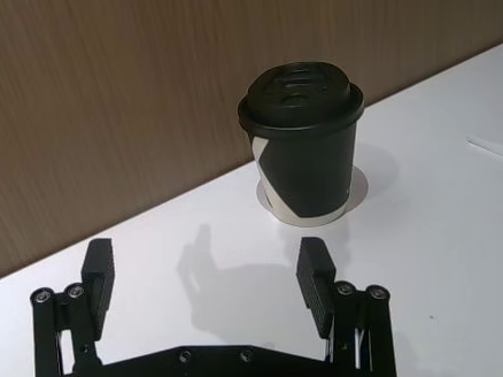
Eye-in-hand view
Quick check: width of the cup, in centimetres? A rough figure will do.
Answer:
Approx. 8 cm.
Give the true size of the cup along its longest axis. Use centimetres. A rough figure will do.
Answer:
Approx. 12 cm.
